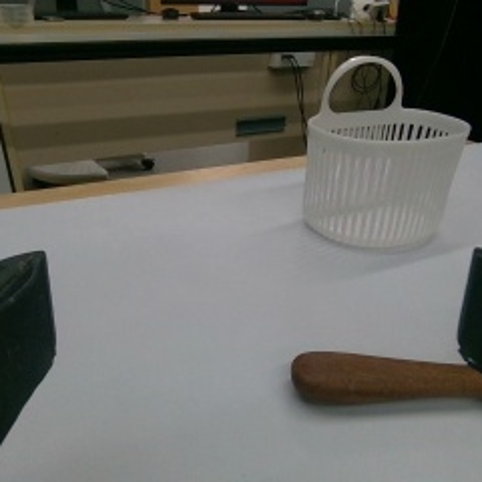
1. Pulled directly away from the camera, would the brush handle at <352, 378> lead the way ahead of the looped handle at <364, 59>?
no
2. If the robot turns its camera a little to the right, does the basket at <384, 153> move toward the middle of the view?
yes
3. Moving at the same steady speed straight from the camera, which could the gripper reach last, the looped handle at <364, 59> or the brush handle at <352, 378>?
the looped handle
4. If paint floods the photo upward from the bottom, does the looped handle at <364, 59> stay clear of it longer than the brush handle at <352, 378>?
yes
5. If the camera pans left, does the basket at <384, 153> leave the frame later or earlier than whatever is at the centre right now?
earlier
